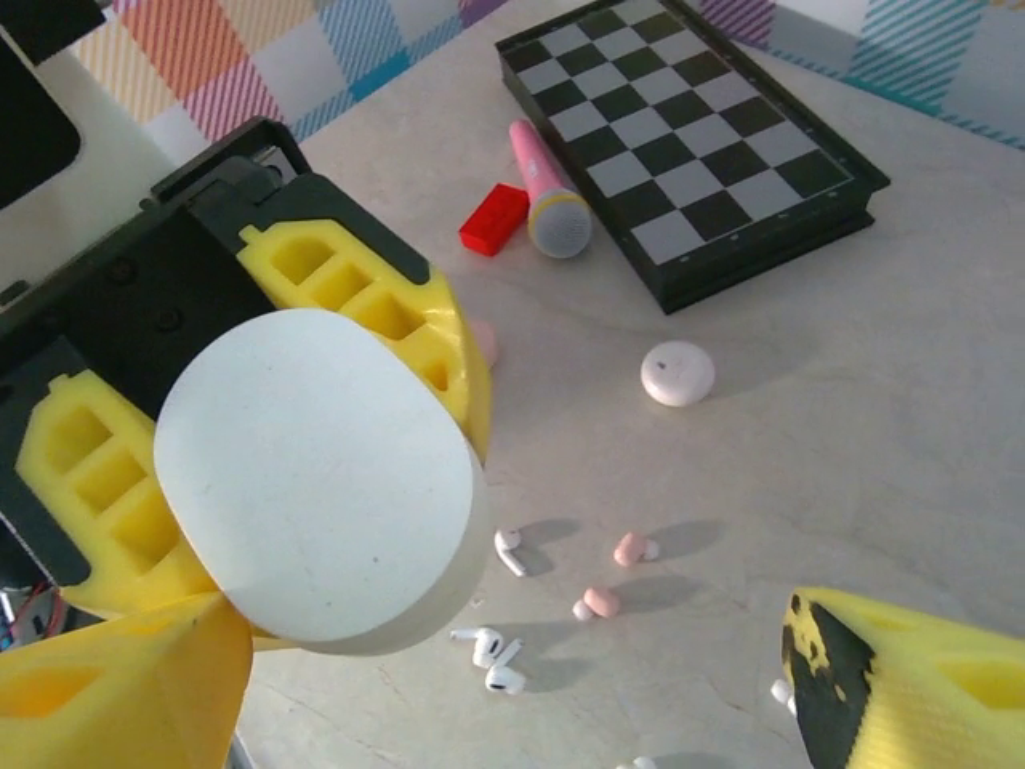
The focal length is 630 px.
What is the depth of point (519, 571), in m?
0.399
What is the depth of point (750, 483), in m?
0.402
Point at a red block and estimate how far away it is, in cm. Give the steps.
Location: (503, 209)
Opposite edges: (471, 249), (520, 190)
Apparent size = sqrt((520 - 471)**2 + (249 - 190)**2) = 77 px
Physical size ~ 6.8 cm
Distance = focal length * physical size / apparent size = 630 * 6.8 / 77 = 55.6 cm
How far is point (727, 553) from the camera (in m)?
0.383
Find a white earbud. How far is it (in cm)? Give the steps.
Location: (489, 641)
Opposite edges: (466, 628), (495, 657)
Apparent size = sqrt((495 - 466)**2 + (657 - 628)**2) = 41 px
Physical size ~ 2.6 cm
Distance = focal length * physical size / apparent size = 630 * 2.6 / 41 = 40.0 cm
